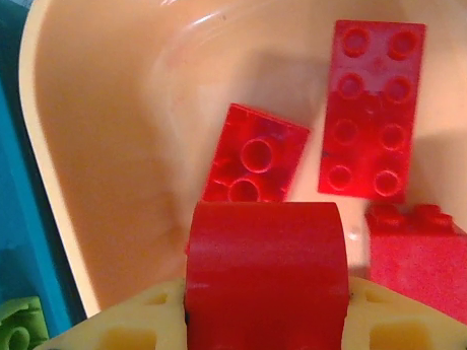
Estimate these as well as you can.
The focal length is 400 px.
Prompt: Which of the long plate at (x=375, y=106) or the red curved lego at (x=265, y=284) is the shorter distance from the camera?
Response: red curved lego

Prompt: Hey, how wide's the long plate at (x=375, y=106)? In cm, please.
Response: 3

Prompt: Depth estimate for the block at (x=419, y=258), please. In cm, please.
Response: 13

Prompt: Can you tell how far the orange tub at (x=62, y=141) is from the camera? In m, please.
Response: 0.13

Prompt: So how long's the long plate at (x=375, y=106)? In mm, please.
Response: 62

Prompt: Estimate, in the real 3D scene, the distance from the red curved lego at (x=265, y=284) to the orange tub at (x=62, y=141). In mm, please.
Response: 92

